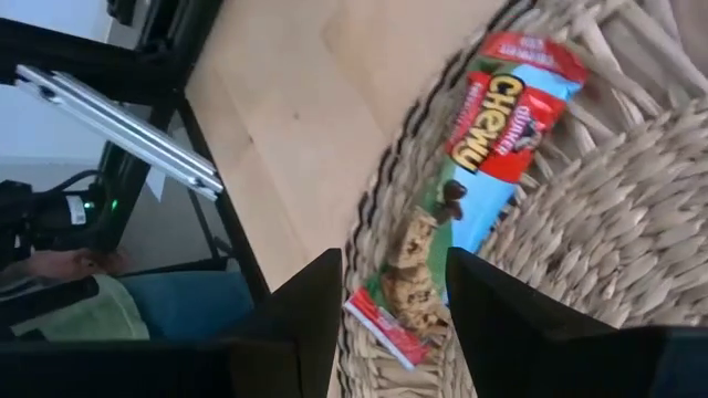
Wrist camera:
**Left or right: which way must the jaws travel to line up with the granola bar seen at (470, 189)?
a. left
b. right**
b

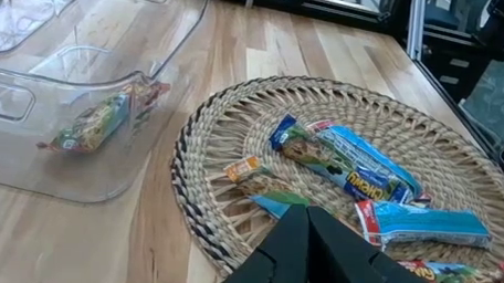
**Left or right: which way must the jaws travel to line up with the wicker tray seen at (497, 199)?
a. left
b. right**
b

